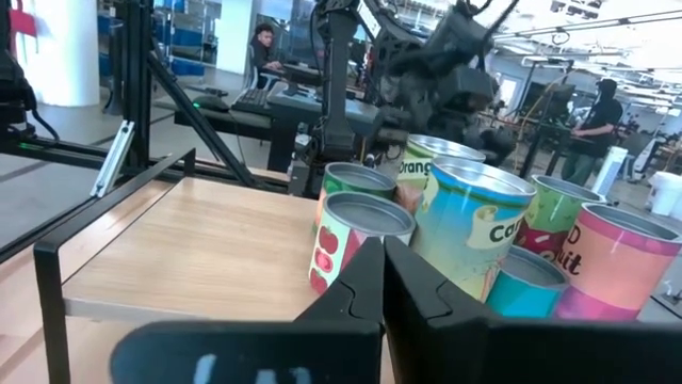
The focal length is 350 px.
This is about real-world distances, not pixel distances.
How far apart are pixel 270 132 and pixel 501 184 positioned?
1002 mm

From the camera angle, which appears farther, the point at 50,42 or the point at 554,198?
the point at 50,42

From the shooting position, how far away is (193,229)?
0.28 metres

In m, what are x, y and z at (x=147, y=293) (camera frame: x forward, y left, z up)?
(0.200, 0.115, -0.058)

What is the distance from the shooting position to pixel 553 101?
410.0cm

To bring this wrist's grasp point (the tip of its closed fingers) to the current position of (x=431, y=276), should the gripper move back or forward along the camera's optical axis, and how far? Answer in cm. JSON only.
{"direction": "back", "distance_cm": 3.4}

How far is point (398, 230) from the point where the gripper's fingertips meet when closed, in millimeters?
124

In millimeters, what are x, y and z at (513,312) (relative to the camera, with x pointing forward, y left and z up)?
(248, -121, -85)

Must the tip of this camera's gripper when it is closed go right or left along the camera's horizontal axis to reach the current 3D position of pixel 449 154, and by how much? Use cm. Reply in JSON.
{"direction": "right", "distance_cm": 7.4}

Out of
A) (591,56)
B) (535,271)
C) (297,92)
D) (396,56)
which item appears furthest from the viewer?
(591,56)

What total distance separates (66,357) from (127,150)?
0.55 meters

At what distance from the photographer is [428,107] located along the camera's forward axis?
0.41 m

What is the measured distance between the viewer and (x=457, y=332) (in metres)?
0.05

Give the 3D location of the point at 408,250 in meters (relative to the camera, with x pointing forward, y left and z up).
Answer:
(0.093, -0.017, -0.015)

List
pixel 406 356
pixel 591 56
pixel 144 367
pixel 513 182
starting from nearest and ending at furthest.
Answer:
1. pixel 144 367
2. pixel 406 356
3. pixel 513 182
4. pixel 591 56

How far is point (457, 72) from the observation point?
0.38 m

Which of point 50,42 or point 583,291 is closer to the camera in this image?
point 583,291

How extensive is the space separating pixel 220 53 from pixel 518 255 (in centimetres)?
461.6

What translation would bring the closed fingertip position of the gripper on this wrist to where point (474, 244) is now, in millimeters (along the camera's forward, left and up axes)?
(101, -68, -12)

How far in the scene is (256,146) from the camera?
1196 mm

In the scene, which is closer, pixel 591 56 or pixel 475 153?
pixel 475 153

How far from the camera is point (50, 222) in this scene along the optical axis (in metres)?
0.48

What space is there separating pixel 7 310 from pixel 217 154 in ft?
1.38

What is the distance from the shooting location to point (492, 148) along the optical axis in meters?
0.44

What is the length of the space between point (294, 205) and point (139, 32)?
0.50m

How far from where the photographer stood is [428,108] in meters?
0.41

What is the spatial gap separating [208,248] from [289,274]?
65 millimetres
